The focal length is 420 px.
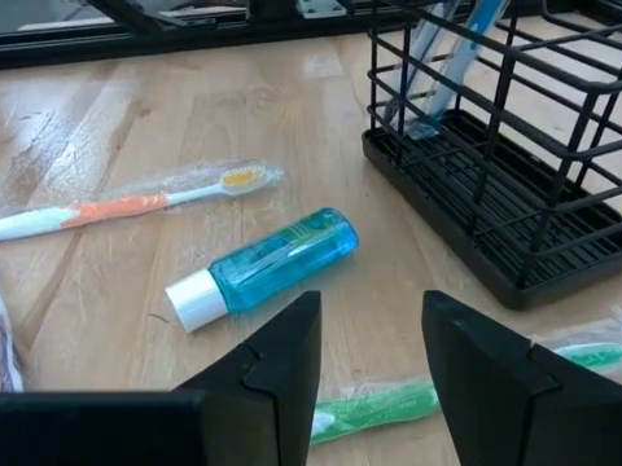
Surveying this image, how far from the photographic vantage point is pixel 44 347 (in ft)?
0.623

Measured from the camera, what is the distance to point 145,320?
196mm

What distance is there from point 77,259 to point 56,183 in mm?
91

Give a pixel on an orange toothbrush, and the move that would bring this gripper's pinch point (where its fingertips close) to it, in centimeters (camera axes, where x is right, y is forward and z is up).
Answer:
(121,206), offset (-12.9, 14.6, 3.5)

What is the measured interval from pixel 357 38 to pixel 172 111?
0.235 meters

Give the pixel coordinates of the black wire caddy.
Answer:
(511, 168)

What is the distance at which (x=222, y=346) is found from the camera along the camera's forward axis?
0.182 m

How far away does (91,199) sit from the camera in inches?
10.76

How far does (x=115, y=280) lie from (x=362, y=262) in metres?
0.126

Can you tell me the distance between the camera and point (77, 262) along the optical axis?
23.0cm

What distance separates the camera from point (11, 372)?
7.08 inches

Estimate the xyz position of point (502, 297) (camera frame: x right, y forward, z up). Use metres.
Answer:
(0.085, 0.181, -0.029)

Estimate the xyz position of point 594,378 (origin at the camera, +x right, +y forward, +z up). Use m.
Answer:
(0.042, 0.059, -0.022)

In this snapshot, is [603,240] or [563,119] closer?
[603,240]

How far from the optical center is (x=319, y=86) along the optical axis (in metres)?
0.380

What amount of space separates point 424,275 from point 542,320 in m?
0.055

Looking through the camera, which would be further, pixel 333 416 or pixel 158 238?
pixel 158 238

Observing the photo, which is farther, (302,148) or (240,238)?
(302,148)

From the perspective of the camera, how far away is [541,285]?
0.172 meters
